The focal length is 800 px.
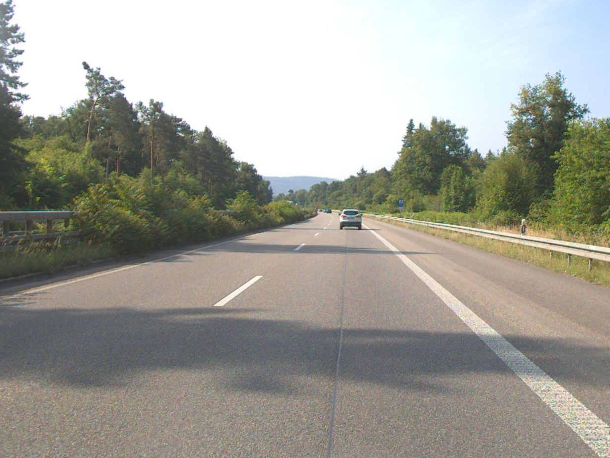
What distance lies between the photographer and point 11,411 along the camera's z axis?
20.2 feet

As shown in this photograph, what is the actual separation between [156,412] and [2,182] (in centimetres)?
7331

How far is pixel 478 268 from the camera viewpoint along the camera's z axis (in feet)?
69.2

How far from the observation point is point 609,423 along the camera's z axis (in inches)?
225

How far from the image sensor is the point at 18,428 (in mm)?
5717

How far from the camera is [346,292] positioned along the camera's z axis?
14.6 m

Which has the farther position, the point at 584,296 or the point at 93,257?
the point at 93,257

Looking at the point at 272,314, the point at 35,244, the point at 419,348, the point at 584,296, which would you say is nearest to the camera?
the point at 419,348

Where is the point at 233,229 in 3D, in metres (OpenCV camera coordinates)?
(-4.01, -0.01, 45.92)

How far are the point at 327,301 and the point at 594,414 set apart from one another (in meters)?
7.70

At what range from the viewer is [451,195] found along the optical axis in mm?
74592

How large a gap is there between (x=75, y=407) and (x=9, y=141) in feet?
246

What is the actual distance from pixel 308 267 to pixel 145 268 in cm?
407

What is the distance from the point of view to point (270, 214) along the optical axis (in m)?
75.3

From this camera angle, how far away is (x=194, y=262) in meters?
22.6

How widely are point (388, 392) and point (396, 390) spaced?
0.12 m

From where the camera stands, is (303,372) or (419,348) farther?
(419,348)

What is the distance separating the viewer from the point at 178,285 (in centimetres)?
1567

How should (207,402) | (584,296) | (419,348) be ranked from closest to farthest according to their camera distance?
(207,402) → (419,348) → (584,296)

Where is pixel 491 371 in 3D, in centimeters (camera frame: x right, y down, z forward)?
(179, 130, 762)

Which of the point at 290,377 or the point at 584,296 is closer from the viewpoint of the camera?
the point at 290,377

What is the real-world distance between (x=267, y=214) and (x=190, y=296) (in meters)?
56.9

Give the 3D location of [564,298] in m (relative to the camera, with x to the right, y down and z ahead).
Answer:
(4.61, 1.17, 13.99)
